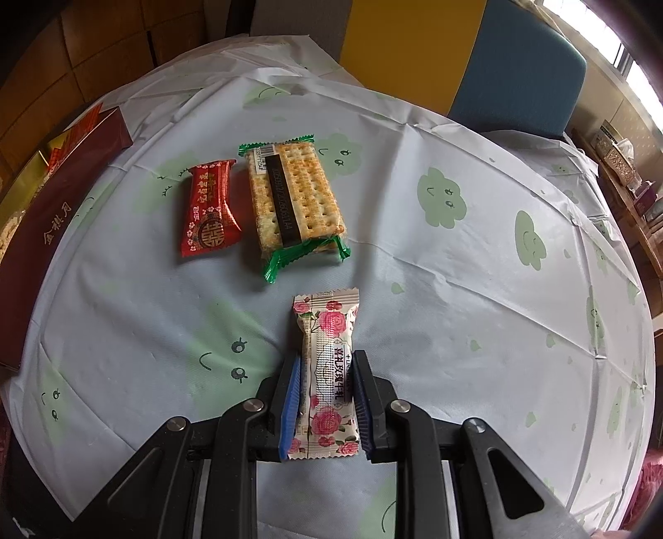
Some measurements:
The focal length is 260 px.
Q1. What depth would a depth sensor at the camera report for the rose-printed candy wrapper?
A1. 110 mm or so.

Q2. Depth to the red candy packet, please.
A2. Roughly 133 mm.

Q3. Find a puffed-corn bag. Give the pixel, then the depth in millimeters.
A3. I can't spot any puffed-corn bag.

